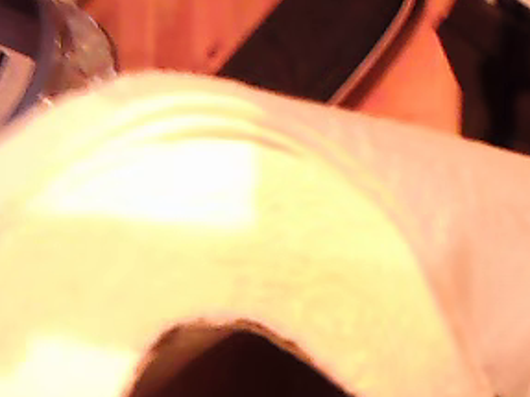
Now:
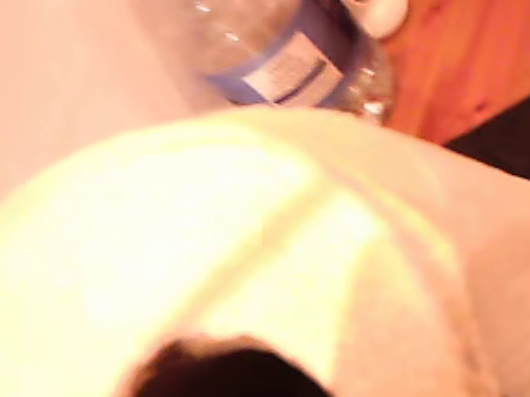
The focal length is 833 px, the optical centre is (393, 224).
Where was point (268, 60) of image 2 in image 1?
out of view
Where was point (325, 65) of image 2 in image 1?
[6, 56]
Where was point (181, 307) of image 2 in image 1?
moved
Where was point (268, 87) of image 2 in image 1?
out of view
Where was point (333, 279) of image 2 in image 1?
moved
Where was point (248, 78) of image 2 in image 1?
out of view
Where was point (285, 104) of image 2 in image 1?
out of view
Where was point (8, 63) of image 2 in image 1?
out of view
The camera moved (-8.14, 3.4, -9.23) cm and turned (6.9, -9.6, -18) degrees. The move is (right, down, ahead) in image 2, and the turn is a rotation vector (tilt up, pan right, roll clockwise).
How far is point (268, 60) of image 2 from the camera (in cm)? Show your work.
In image 1: out of view, so can't triangulate
Estimated depth ≈ 77.4 cm
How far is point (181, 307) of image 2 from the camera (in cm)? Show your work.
In image 1: it moved, so can't triangulate
Estimated depth ≈ 10.6 cm
